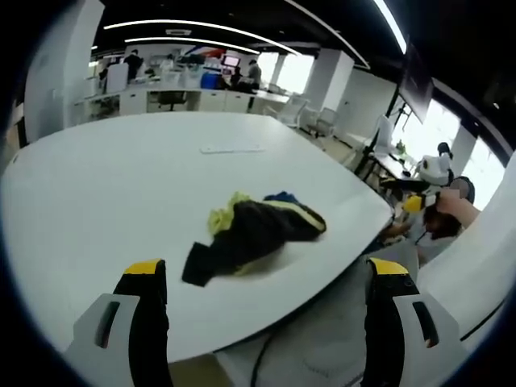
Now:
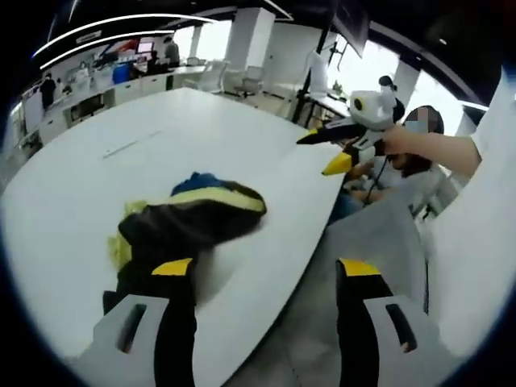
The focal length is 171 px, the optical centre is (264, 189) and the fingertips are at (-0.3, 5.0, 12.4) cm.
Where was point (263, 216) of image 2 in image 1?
[322, 234]
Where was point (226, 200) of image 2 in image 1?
[302, 215]
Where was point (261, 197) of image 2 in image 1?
[323, 221]
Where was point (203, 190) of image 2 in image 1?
[289, 204]
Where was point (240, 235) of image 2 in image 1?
[305, 240]
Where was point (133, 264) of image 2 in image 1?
[230, 232]
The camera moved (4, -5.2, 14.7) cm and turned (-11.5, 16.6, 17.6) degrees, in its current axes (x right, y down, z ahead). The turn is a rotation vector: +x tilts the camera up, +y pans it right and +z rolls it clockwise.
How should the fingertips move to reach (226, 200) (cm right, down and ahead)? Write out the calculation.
Same point in image 1: (302, 215)
Lens distortion: too large to triangulate
Depth by eye ≈ 28.3 cm
Right of the camera ≈ -6.5 cm
Down from the camera ≈ 1.8 cm
From the fingertips = (right, down, depth) − fingertips = (-6.5, 1.8, 28.3) − (-0.3, 5.0, 12.4) = (-6.2, -3.2, 15.9) cm
Would closing now pinch that exact spot? no
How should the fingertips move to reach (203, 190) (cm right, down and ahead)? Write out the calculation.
Same point in image 1: (289, 204)
Lens distortion: too large to triangulate
Depth by eye ≈ 27.8 cm
Right of the camera ≈ -10.4 cm
Down from the camera ≈ 0.2 cm
From the fingertips = (right, down, depth) − fingertips = (-10.4, 0.2, 27.8) − (-0.3, 5.0, 12.4) = (-10.1, -4.8, 15.4) cm
Would closing now pinch that exact spot? no
